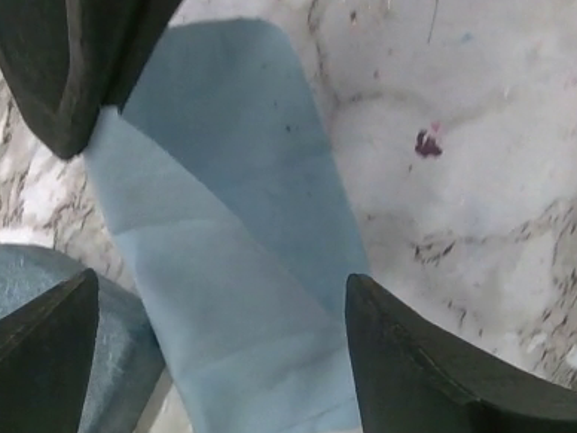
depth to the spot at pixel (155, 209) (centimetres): 13.2
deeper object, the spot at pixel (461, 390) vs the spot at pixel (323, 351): spot at pixel (323, 351)
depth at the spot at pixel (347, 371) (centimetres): 18.5
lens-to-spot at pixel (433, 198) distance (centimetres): 18.8
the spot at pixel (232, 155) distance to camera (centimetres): 20.3
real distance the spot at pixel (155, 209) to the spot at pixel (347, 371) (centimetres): 8.8
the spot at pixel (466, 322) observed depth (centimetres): 18.0
